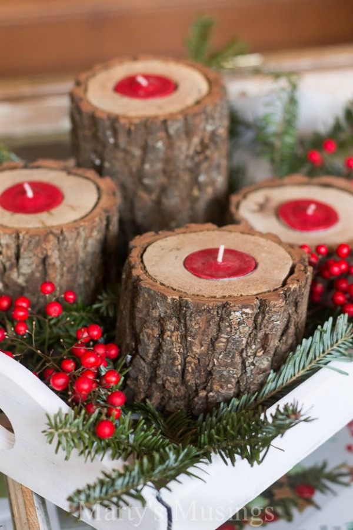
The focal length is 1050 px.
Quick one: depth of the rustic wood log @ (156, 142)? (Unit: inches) 25.5 in
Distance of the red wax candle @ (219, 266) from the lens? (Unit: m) 0.544 m
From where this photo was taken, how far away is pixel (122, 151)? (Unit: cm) 65.2 cm
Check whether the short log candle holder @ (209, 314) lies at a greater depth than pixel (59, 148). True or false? false
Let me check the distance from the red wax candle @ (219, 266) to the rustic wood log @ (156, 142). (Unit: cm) 13.3 cm
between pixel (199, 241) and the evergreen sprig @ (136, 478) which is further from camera pixel (199, 241)
